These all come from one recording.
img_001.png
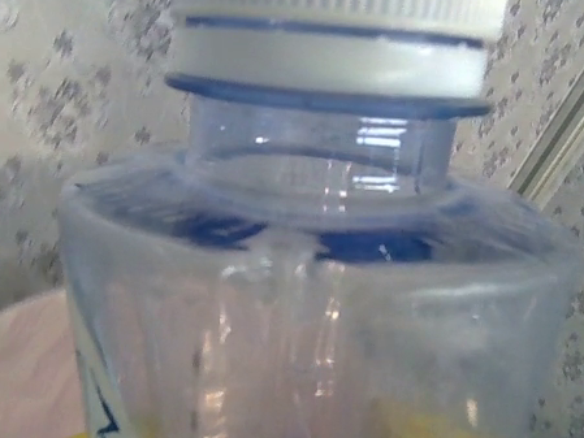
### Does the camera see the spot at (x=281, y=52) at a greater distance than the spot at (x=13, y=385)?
No.

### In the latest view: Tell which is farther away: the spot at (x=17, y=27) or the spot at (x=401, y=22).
spot at (x=17, y=27)

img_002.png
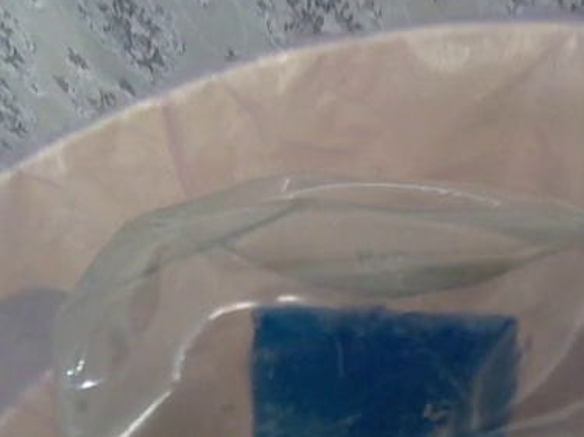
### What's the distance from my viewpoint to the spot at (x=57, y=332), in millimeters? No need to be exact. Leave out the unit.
165

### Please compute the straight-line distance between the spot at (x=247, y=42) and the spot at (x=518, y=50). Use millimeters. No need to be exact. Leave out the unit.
204

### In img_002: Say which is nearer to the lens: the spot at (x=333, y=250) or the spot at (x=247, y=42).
spot at (x=333, y=250)

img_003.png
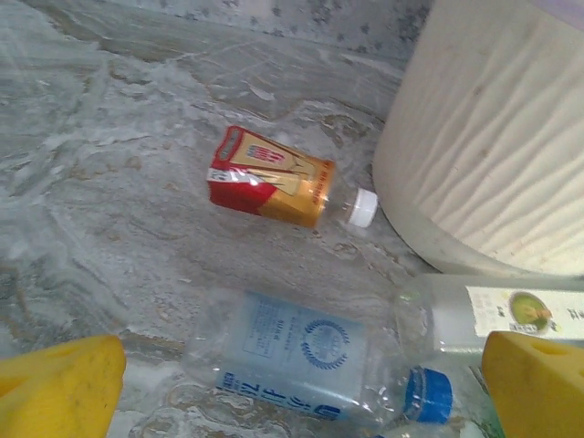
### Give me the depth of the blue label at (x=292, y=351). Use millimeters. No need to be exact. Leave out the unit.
200

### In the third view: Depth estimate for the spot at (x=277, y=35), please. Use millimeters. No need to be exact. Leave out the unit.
476

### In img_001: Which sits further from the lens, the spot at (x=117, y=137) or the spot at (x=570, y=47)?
spot at (x=570, y=47)

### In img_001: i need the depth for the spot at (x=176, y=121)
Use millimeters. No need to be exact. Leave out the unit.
383

